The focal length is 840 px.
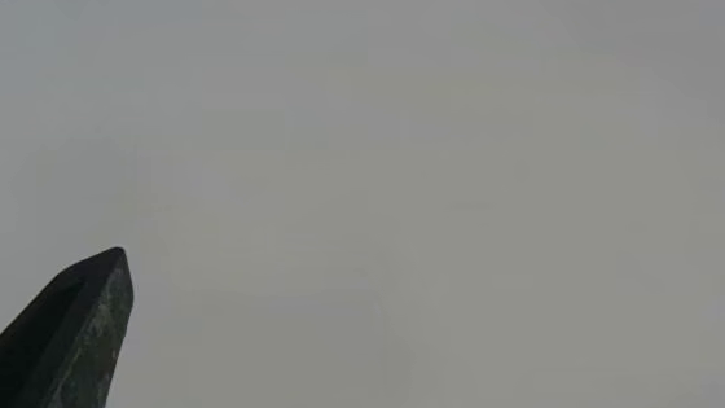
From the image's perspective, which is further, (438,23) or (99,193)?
(438,23)

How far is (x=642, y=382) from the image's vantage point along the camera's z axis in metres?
0.265

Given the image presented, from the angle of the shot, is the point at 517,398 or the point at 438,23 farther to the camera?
the point at 438,23

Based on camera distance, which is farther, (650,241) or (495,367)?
(650,241)

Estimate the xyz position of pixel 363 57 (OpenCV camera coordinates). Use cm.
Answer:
(0.0, -7.9, 46.9)

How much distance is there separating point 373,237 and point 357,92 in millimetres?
128

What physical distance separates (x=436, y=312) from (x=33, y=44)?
30.8cm

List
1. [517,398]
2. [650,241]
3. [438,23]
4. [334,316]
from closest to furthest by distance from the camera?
1. [517,398]
2. [334,316]
3. [650,241]
4. [438,23]

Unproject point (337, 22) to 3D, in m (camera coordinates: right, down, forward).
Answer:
(-0.015, -0.106, 0.510)

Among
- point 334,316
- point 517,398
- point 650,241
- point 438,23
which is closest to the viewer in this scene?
point 517,398

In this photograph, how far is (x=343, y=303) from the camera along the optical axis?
0.296 metres

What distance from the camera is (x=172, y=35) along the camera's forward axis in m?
0.492

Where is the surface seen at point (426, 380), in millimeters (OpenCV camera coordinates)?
(21, 57, 265)

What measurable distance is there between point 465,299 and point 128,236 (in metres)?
0.134

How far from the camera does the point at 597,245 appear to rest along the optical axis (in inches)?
12.95

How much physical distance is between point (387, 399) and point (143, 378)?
79 millimetres

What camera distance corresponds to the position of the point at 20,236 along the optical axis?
0.328 meters

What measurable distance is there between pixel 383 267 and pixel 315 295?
30 millimetres

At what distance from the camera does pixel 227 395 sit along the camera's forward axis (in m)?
0.257

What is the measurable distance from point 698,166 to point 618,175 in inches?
1.56

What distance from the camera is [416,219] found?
0.341 meters

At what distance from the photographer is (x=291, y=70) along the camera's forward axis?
1.495ft

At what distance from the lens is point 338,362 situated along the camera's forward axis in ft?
0.891
